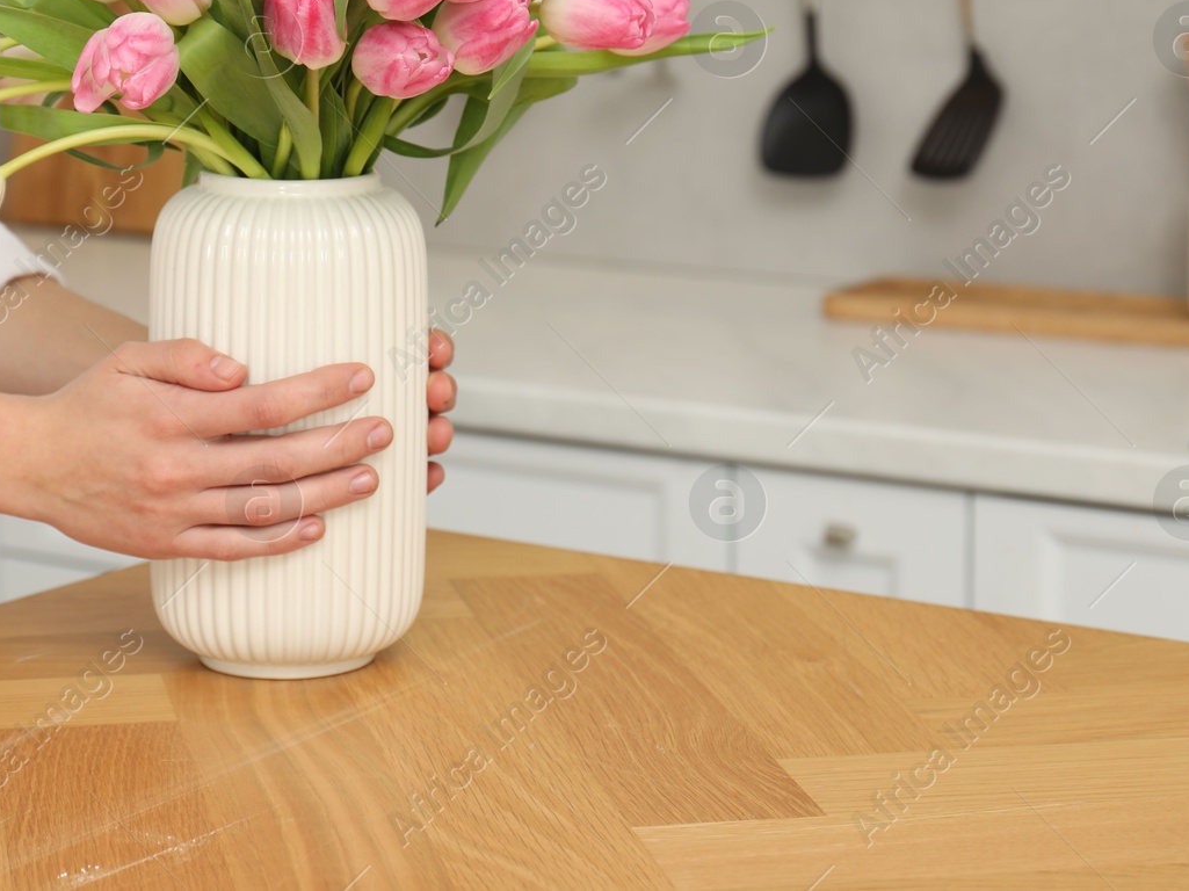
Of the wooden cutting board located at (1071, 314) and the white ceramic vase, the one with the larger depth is the wooden cutting board.
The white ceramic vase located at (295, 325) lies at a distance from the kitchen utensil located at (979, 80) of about 1.1 m.
